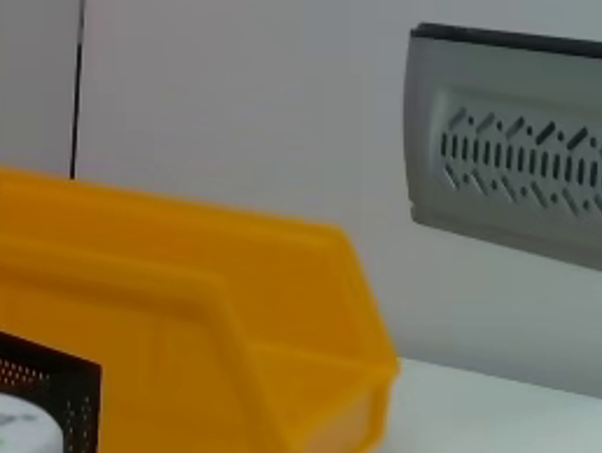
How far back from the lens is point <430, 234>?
89 cm.
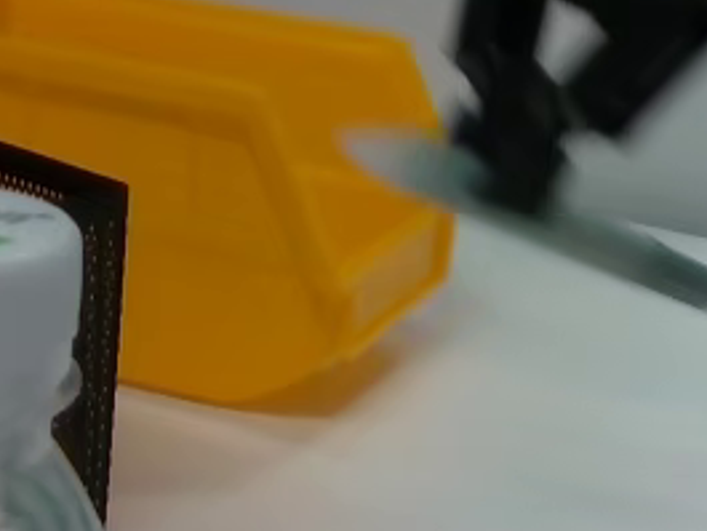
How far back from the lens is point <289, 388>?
60 cm.
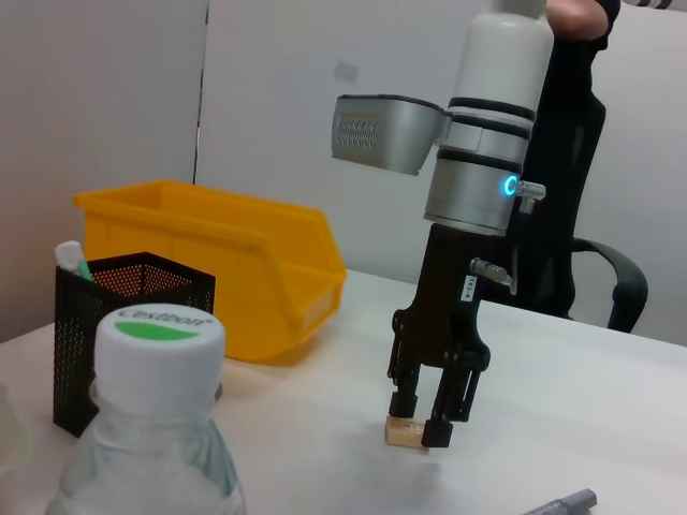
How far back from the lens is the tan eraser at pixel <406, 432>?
46 cm.
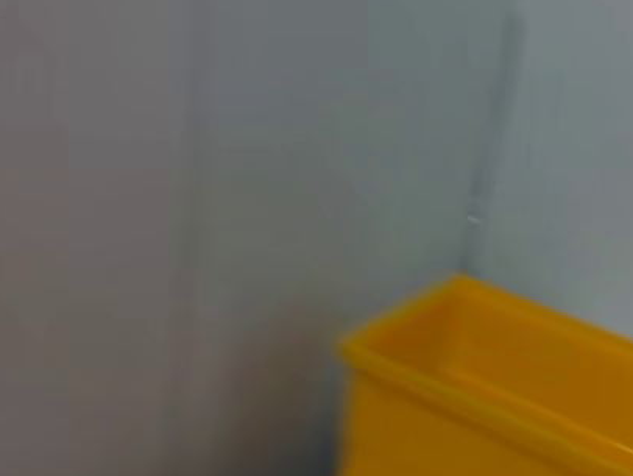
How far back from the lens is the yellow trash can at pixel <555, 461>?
42 cm.
